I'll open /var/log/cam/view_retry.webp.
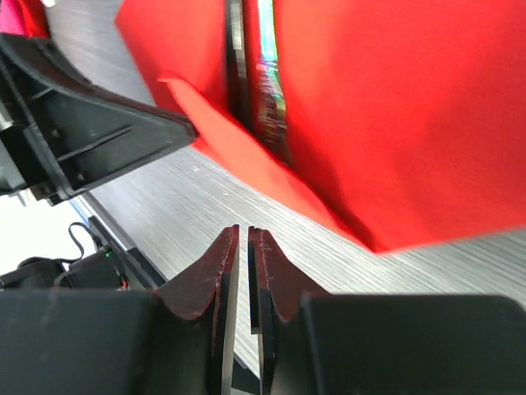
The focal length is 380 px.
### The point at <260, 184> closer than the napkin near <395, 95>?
no

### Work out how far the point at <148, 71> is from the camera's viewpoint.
0.257m

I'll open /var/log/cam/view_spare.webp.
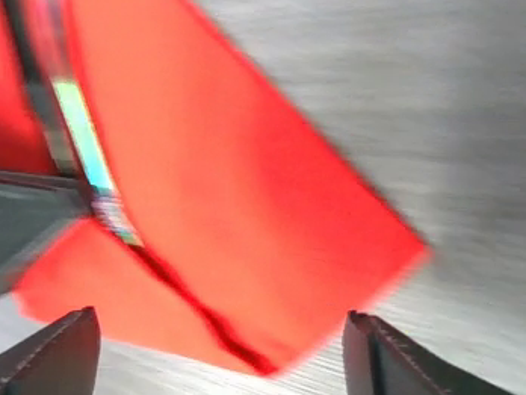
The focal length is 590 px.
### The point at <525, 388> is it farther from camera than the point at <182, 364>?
no

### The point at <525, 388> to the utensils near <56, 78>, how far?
0.184m

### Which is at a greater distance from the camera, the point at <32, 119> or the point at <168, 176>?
the point at <32, 119>

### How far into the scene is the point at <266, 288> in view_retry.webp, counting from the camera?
0.086m

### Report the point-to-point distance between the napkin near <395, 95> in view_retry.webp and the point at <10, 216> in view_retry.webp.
0.779m

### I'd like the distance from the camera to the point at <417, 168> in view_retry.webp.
0.131m

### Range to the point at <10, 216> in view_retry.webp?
0.698m

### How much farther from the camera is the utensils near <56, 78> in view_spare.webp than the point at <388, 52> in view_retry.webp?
0.097m

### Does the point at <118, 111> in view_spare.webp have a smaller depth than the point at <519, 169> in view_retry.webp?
no

